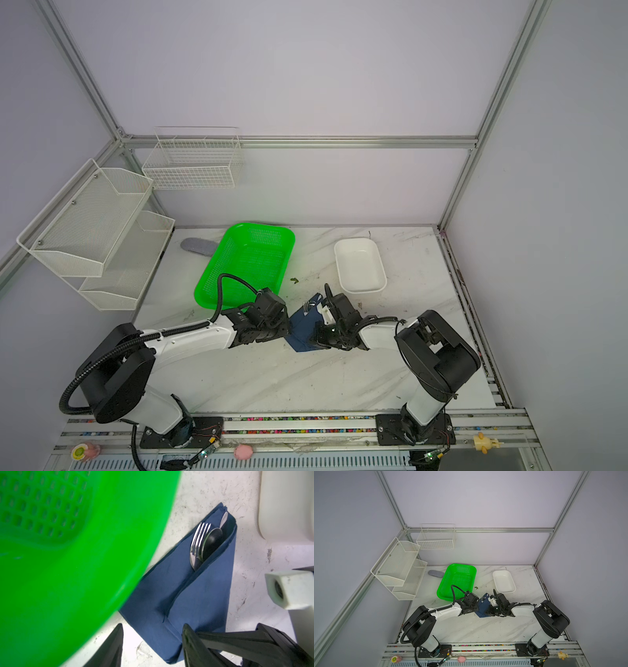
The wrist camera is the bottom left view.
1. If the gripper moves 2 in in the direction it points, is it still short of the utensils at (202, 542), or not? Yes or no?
yes
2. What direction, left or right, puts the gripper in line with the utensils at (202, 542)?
The utensils at (202, 542) lies to the gripper's right.
